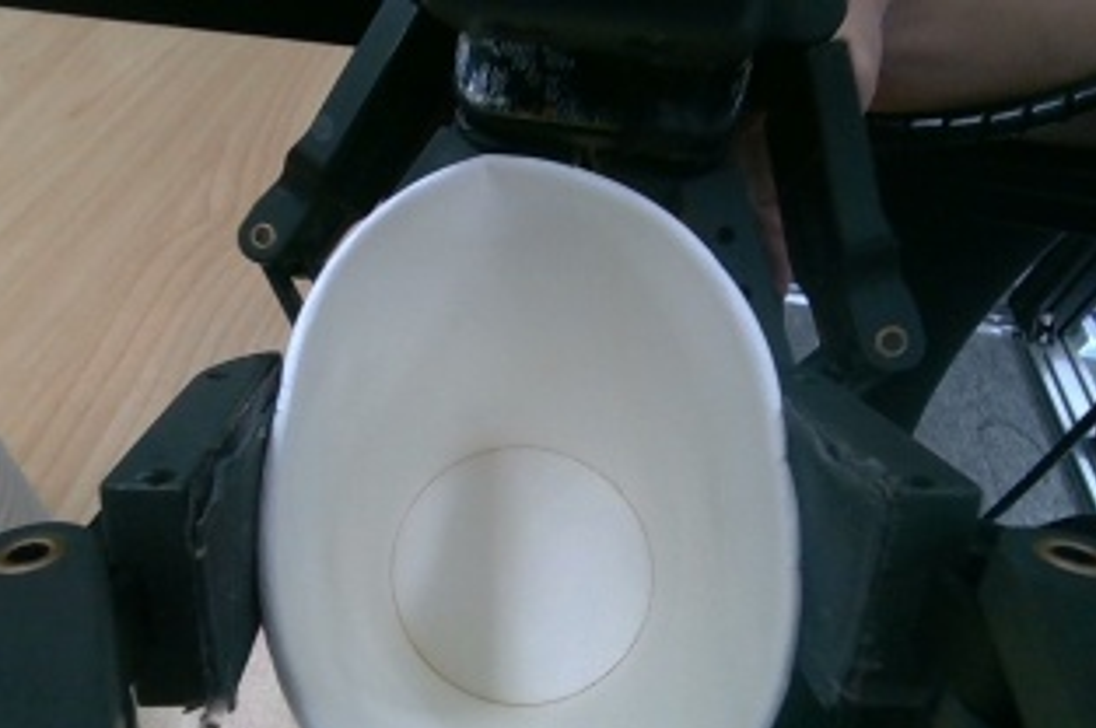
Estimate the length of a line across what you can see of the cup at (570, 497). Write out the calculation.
Real size ~ 6.1 cm
Edges: (264, 497), (793, 497)
Size in the image = 793 - 264 = 529 px
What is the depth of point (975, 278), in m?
0.350
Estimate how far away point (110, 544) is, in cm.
7.0
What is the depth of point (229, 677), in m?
0.079
